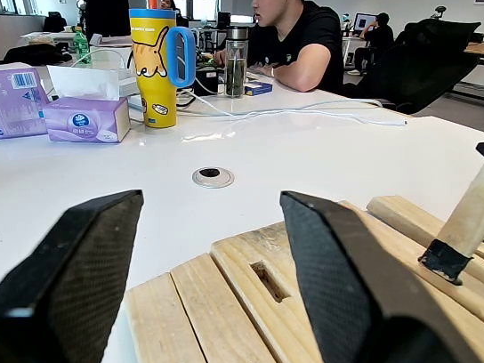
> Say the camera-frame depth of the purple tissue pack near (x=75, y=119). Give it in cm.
44.9 cm from the camera.
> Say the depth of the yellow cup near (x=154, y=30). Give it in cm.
46.1 cm from the camera.
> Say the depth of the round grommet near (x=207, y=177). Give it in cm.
36.5 cm from the camera.
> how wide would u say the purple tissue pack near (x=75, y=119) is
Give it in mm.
73 mm or so.
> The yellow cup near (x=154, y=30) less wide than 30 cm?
yes
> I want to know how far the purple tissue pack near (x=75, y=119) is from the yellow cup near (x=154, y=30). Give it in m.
Straight line: 0.202 m.
